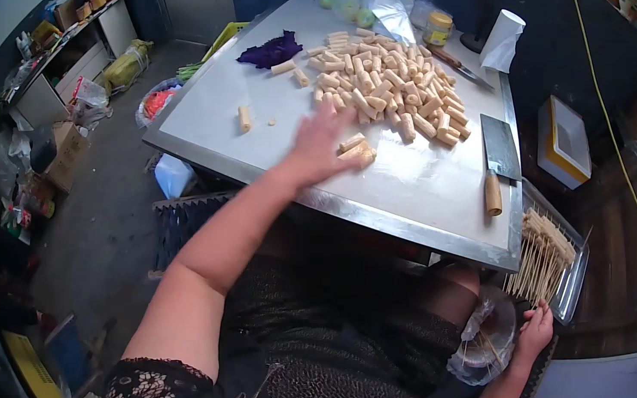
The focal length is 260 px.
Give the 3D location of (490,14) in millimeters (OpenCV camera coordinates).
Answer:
(573, -622, 587)

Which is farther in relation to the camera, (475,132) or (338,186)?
(475,132)

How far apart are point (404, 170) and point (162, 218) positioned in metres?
0.672

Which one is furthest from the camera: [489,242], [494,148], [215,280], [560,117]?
[560,117]

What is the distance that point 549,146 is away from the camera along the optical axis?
26.99 inches

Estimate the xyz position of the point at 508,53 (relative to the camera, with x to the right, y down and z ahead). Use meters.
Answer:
(0.518, -0.397, 0.506)

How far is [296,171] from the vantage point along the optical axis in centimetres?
38.6

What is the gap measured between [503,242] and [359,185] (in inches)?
12.08

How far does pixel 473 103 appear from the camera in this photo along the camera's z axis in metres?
0.562

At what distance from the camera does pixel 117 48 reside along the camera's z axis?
1245mm

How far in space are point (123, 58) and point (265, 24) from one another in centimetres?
123.6

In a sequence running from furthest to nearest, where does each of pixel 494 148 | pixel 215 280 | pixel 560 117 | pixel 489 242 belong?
1. pixel 560 117
2. pixel 494 148
3. pixel 489 242
4. pixel 215 280

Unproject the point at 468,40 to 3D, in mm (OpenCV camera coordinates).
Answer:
(505, -538, 675)

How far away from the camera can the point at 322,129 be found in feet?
1.378

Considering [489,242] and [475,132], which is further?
[475,132]

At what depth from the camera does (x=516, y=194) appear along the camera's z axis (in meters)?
0.458

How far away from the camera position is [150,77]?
54.38 inches

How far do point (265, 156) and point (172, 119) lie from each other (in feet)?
0.904

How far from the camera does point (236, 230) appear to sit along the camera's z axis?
0.329 meters

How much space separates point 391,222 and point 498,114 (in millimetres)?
447

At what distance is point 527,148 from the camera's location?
2.512ft

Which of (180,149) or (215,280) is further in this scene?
(180,149)

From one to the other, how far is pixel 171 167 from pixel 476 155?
0.875m
